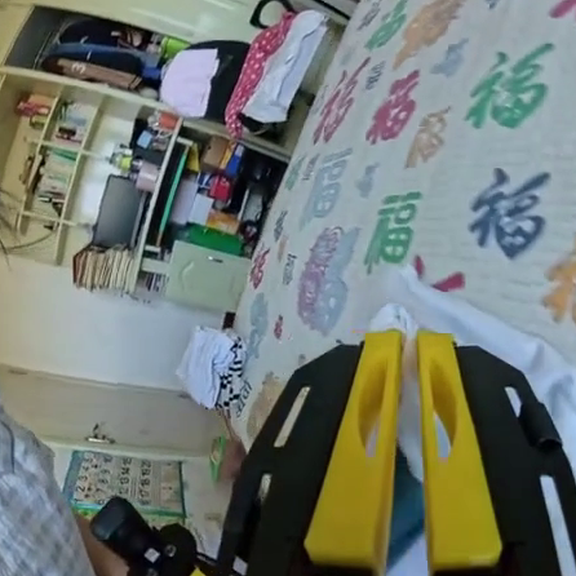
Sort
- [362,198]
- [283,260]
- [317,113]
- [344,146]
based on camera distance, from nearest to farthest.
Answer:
[362,198] → [344,146] → [283,260] → [317,113]

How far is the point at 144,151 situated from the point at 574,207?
2647 mm

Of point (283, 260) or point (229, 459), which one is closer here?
point (283, 260)

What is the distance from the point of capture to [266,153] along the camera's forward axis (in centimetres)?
236.1

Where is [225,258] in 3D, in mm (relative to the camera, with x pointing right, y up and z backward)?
(-428, 198, -2521)

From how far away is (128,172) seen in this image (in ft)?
8.13

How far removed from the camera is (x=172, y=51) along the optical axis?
2.07 metres

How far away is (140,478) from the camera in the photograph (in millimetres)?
1878

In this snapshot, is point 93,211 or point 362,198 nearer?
point 362,198

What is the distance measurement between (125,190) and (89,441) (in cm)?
161.2

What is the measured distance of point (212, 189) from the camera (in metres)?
2.63

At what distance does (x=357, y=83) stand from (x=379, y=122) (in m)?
0.23

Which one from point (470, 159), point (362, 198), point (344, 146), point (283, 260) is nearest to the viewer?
point (470, 159)

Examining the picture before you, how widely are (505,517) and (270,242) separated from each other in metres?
0.87

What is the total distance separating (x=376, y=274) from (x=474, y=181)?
16.2cm

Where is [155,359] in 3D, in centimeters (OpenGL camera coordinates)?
(-112.1, -55.0, -298.6)

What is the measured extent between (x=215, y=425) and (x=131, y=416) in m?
0.63

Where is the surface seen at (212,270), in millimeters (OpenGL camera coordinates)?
(-514, 122, -2512)

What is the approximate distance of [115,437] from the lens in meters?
2.23

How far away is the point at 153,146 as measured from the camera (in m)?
2.38

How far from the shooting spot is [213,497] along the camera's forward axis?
187.5 cm

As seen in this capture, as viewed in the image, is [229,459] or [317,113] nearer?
[317,113]

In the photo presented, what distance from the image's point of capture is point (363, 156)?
21.37 inches
